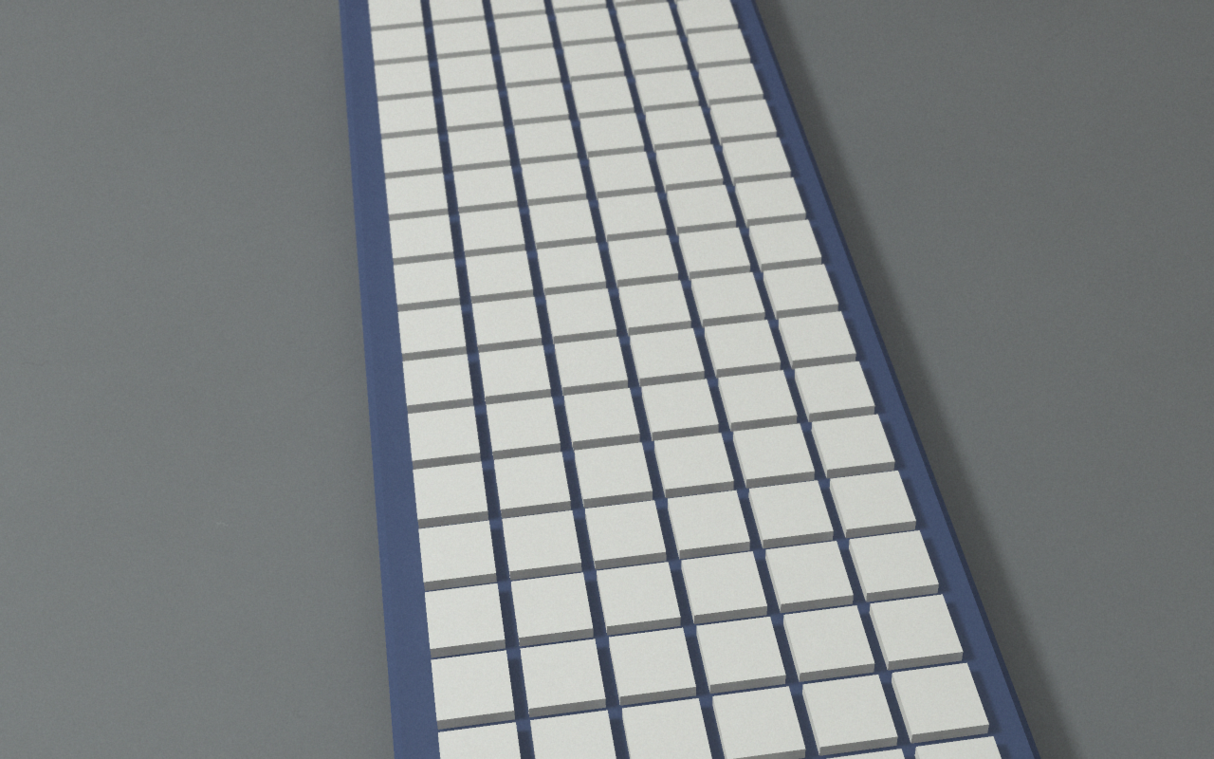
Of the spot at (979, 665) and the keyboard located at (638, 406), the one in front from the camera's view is the spot at (979, 665).
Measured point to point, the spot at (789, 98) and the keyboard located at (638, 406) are 5.4 inches apart.
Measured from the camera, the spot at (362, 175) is 21.0 inches away.
